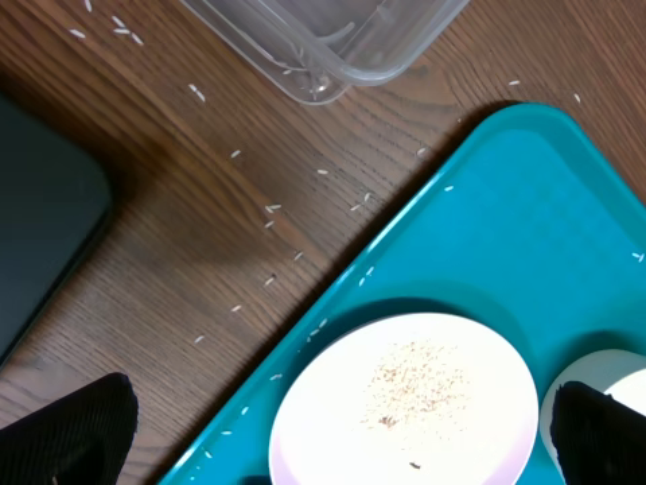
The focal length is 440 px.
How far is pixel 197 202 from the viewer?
25.5cm

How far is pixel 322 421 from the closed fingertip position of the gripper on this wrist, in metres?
0.204

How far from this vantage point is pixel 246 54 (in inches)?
9.43

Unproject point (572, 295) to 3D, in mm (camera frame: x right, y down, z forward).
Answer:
(180, 38, 304)

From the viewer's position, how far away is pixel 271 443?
0.267m

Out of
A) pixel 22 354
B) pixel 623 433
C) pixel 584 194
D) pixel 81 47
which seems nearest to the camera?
pixel 623 433

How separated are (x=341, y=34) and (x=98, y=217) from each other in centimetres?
16.7

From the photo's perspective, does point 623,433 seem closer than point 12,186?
Yes

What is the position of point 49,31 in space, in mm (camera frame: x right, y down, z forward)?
(-137, -106, 225)

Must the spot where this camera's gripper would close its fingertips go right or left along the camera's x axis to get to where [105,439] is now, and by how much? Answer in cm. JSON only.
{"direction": "left", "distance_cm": 4.6}

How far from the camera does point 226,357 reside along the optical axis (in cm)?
27.9

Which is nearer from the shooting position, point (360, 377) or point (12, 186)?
point (12, 186)

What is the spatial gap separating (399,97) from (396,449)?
23.3 cm

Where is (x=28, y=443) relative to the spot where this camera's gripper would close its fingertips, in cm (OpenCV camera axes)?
(-4.8, -0.4, -2.8)

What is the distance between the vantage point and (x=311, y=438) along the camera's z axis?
284 mm

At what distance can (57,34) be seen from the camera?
0.226 m

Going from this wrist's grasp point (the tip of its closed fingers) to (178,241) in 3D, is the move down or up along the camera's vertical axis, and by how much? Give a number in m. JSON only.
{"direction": "up", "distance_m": 0.034}

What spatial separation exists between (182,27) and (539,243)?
0.255 m

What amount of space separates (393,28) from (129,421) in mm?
234

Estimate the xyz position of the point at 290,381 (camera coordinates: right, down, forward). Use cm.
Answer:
(-2.1, 9.0, 28.5)

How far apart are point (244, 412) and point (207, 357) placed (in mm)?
45

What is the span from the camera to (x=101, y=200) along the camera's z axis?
24.4 cm

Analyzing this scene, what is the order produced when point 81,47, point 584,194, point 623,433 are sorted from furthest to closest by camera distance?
point 584,194
point 81,47
point 623,433

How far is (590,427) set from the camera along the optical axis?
3.12 inches

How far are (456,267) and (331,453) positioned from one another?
0.150m

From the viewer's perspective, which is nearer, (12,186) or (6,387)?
(12,186)

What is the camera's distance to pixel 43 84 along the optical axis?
231 millimetres
